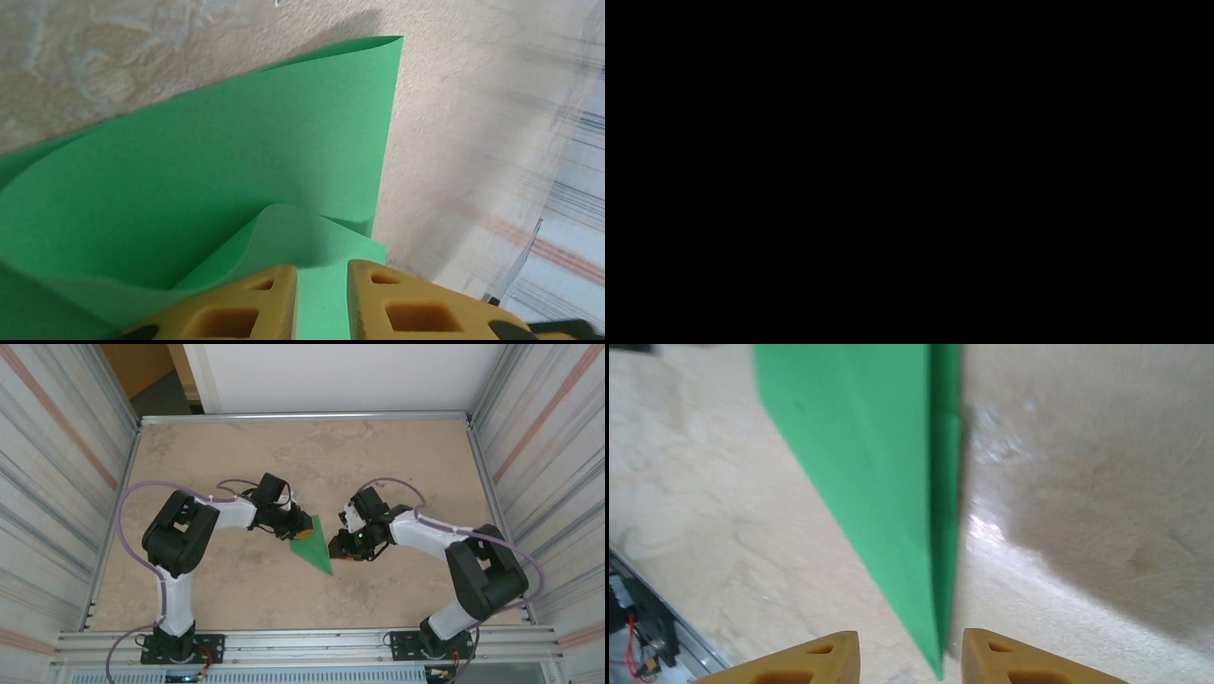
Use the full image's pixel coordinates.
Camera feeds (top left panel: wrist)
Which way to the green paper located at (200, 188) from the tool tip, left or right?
Left
